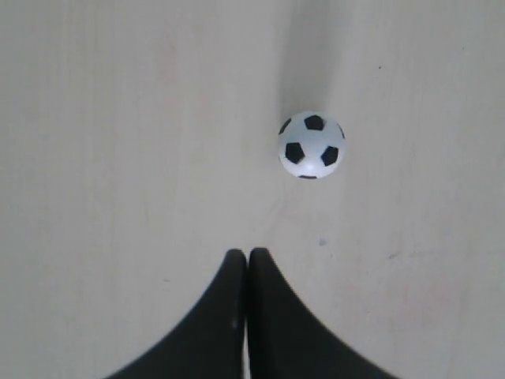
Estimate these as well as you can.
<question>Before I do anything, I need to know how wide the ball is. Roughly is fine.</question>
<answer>Approx. 0.03 meters</answer>
